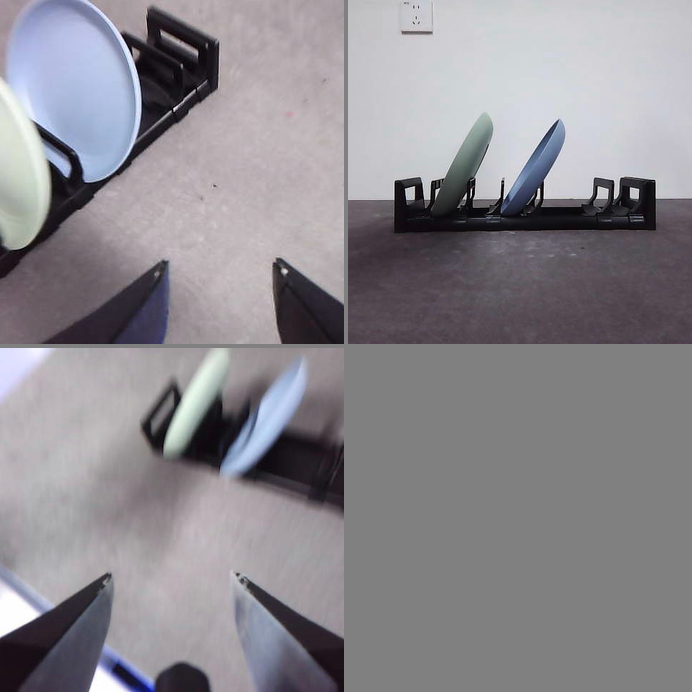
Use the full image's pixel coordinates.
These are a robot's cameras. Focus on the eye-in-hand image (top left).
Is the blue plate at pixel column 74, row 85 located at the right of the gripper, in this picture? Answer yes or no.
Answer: No.
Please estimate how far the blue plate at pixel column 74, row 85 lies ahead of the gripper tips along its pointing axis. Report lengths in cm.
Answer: Around 37 centimetres.
